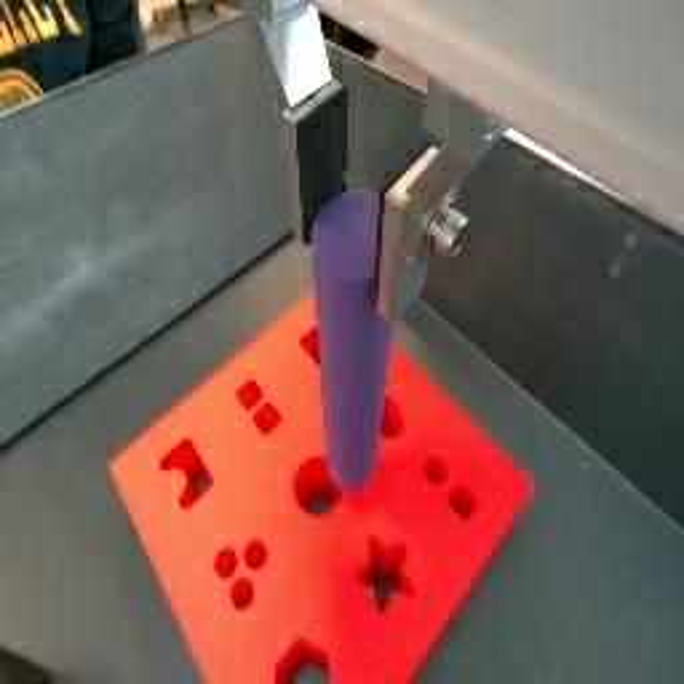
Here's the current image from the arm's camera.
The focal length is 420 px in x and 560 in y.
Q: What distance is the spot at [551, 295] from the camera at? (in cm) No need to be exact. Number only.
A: 35
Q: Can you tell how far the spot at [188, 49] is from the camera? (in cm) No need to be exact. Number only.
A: 48
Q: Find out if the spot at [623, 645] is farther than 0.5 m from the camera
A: No.
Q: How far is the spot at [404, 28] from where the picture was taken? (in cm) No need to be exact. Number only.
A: 8
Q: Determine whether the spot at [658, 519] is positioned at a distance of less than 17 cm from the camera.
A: No.
